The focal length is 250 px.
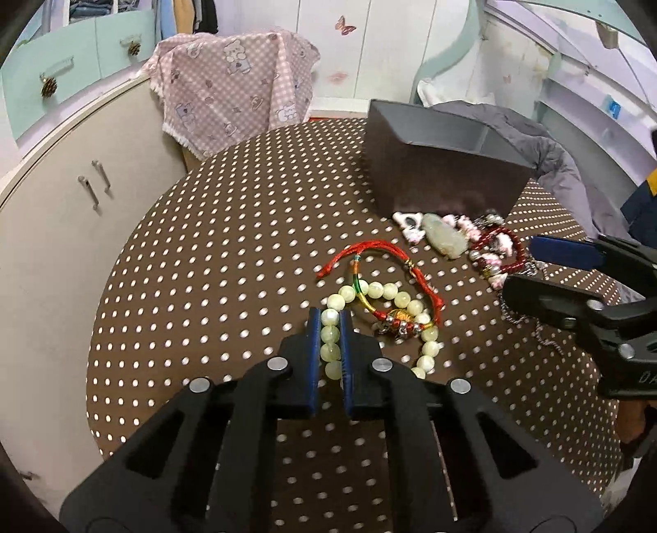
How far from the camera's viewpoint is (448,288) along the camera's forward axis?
0.522 feet

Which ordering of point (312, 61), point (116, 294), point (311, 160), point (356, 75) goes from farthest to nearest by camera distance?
point (356, 75) > point (312, 61) > point (311, 160) > point (116, 294)

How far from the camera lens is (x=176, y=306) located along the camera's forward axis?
13.0 centimetres

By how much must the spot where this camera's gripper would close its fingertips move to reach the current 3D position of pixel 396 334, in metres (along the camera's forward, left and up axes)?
(0.001, -0.037, -0.010)

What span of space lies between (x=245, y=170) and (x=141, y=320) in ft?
0.532

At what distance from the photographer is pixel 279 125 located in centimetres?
75.6

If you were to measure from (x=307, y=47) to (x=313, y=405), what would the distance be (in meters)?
1.388

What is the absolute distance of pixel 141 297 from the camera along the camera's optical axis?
0.131 metres

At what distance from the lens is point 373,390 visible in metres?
0.067

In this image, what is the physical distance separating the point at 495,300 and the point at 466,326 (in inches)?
1.48

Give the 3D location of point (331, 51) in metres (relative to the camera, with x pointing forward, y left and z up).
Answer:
(1.152, -0.010, 1.195)

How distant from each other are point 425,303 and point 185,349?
14.3 centimetres

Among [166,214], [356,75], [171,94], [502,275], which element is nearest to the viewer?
[502,275]

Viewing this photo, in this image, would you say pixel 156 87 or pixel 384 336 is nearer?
pixel 384 336

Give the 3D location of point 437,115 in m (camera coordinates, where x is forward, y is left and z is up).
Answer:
(0.221, -0.114, 0.146)

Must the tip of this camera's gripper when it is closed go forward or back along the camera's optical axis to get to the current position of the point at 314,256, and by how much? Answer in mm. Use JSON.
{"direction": "forward", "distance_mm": 35}

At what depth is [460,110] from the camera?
111.5cm

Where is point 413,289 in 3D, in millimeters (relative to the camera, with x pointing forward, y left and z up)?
(155, -53, -23)

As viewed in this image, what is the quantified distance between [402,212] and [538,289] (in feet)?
0.410

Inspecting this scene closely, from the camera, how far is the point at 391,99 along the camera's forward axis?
4.640 feet

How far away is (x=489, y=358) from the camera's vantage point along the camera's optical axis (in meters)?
0.124

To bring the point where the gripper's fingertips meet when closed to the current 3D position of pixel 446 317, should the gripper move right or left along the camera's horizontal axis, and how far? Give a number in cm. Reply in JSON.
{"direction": "right", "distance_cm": 7.3}

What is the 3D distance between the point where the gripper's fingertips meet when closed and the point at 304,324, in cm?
1.5

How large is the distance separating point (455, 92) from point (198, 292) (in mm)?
1864

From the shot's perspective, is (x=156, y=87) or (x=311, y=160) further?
(x=156, y=87)

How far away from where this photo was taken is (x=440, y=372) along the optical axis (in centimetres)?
12.0

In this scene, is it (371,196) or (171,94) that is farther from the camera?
(171,94)
